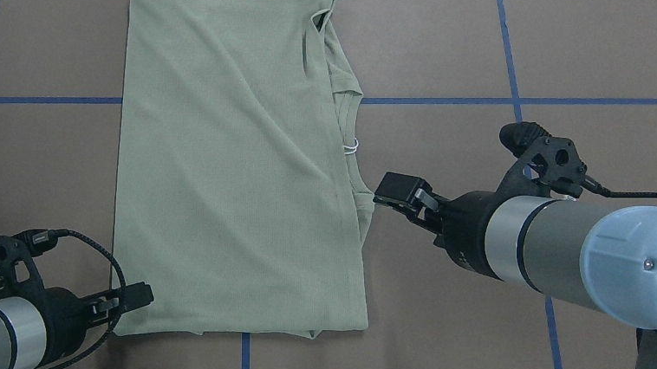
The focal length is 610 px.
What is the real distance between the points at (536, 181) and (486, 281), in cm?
32.4
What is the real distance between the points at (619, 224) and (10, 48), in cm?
85.0
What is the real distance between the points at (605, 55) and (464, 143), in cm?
27.8
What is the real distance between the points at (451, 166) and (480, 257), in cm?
36.8
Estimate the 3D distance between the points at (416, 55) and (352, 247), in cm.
32.7
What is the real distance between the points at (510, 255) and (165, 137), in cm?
52.4
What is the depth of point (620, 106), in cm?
90.0
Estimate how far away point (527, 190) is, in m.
0.515
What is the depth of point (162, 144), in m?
0.857
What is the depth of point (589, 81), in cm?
92.0
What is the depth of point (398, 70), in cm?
92.2
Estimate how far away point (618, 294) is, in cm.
37.9
